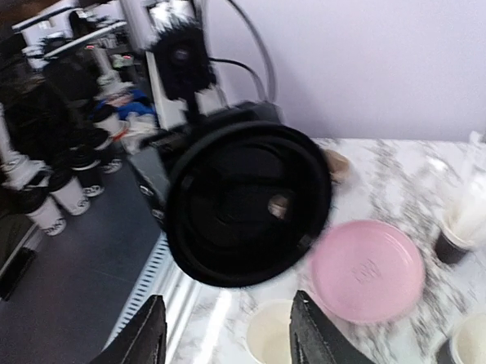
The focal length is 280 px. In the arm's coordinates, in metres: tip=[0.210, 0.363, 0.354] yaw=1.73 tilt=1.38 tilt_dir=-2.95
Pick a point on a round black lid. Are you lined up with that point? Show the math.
Round black lid: at (249, 201)
Spot straight below the gripper: below the picture
Offset right in the picture ≈ 0.011 m
Offset up in the picture ≈ 0.058 m
Picture right, in the arm's axes = (cos(yaw), sin(yaw)) = (cos(1.73), sin(1.73)) = (-0.159, 0.987)
Picture up, in the arm's axes = (-sin(yaw), cos(yaw)) = (-0.987, -0.159)
Move = offset right * picture right + offset up * picture up = 0.011 * (-0.159, 0.987) + 0.058 * (-0.987, -0.159) = (-0.059, 0.002) m
Target = tip + move = (0.210, 0.363) + (-0.059, 0.002) = (0.151, 0.365) m
Distance to move = sqrt((-0.059)^2 + 0.002^2) = 0.059 m
Lined up (within 0.02 m)? 0.059 >= 0.02, so no
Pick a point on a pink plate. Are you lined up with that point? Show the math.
Pink plate: at (367, 264)
Spot straight below the gripper: below the picture
Offset right in the picture ≈ 0.184 m
Offset up in the picture ≈ 0.189 m
Picture right, in the arm's axes = (cos(yaw), sin(yaw)) = (cos(1.73), sin(1.73)) = (-0.159, 0.987)
Picture up, in the arm's axes = (-sin(yaw), cos(yaw)) = (-0.987, -0.159)
Move = offset right * picture right + offset up * picture up = 0.184 * (-0.159, 0.987) + 0.189 * (-0.987, -0.159) = (-0.216, 0.152) m
Target = tip + move = (0.210, 0.363) + (-0.216, 0.152) = (-0.006, 0.515) m
Distance to move = sqrt((-0.216)^2 + 0.152^2) = 0.264 m
Lined up (within 0.02 m)? 0.264 >= 0.02, so no
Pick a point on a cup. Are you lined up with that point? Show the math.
Cup: at (269, 326)
Spot straight below the gripper: below the picture
Offset right in the picture ≈ 0.006 m
Offset up in the picture ≈ 0.081 m
Picture right, in the arm's axes = (cos(yaw), sin(yaw)) = (cos(1.73), sin(1.73)) = (-0.159, 0.987)
Picture up, in the arm's axes = (-sin(yaw), cos(yaw)) = (-0.987, -0.159)
Move = offset right * picture right + offset up * picture up = 0.006 * (-0.159, 0.987) + 0.081 * (-0.987, -0.159) = (-0.081, -0.007) m
Target = tip + move = (0.210, 0.363) + (-0.081, -0.007) = (0.129, 0.356) m
Distance to move = sqrt((-0.081)^2 + (-0.007)^2) = 0.081 m
Lined up (within 0.02 m)? 0.081 >= 0.02, so no
